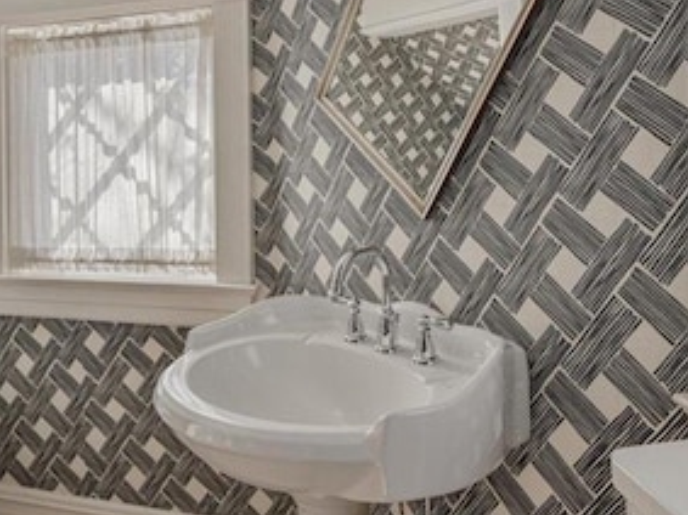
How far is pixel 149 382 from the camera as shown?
250 centimetres

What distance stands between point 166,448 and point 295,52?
142 centimetres

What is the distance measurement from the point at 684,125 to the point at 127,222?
1.91 meters

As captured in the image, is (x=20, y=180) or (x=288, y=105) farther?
(x=20, y=180)

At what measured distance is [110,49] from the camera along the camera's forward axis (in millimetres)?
2411

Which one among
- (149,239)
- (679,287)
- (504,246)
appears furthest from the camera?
(149,239)

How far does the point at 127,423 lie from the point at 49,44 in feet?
4.55

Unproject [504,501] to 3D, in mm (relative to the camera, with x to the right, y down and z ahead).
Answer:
(352, 517, 1556)

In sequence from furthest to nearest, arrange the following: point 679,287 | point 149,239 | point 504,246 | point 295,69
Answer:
1. point 149,239
2. point 295,69
3. point 504,246
4. point 679,287

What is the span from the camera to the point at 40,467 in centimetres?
273

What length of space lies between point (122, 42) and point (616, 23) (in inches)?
70.1

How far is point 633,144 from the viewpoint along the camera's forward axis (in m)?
1.18

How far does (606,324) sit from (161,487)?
1791 mm

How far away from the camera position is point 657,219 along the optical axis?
116 cm

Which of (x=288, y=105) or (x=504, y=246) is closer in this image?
(x=504, y=246)

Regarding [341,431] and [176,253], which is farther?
[176,253]

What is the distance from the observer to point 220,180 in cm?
227

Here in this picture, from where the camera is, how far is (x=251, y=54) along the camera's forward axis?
220 cm

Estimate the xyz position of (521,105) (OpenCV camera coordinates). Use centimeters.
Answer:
(37, -32, 140)

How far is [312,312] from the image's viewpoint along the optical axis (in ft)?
6.52

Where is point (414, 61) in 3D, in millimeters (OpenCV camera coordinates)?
(175, -485, 1641)

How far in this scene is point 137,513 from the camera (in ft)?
8.43

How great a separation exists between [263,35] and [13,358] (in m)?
1.55
